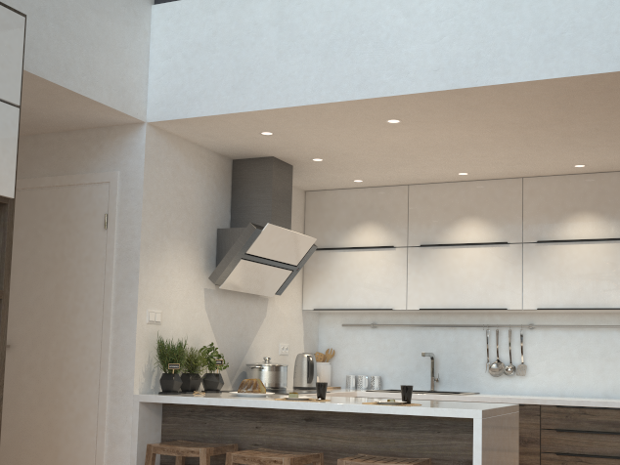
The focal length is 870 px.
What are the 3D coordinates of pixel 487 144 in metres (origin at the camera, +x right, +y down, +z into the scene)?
(1.08, -0.54, 5.28)

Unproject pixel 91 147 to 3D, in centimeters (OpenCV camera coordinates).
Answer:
(-129, -50, 521)

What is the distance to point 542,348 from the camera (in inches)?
245

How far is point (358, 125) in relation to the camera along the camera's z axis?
4967 mm

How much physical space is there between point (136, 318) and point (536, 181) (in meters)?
2.97

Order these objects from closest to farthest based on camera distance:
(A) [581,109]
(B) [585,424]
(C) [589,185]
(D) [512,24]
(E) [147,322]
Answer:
(D) [512,24], (A) [581,109], (E) [147,322], (B) [585,424], (C) [589,185]

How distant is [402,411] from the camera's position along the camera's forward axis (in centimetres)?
413

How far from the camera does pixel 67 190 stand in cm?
524

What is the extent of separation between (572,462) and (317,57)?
9.96 feet

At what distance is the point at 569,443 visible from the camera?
5.49 meters

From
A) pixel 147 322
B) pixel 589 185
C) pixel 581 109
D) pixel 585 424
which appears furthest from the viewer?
pixel 589 185

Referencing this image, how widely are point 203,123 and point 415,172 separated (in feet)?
5.71

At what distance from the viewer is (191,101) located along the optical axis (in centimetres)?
494

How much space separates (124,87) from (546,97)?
2.28m

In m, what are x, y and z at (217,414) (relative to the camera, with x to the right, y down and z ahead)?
(-0.52, 1.02, 4.83)

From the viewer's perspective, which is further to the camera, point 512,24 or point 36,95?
point 36,95

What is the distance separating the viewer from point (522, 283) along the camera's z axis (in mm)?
6064

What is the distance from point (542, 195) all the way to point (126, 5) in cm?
306

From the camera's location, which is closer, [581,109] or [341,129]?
[581,109]

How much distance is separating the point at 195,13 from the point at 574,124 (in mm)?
2223

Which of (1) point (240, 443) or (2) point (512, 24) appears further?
(1) point (240, 443)

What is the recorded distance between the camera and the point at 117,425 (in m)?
4.84

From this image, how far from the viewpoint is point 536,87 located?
4194mm
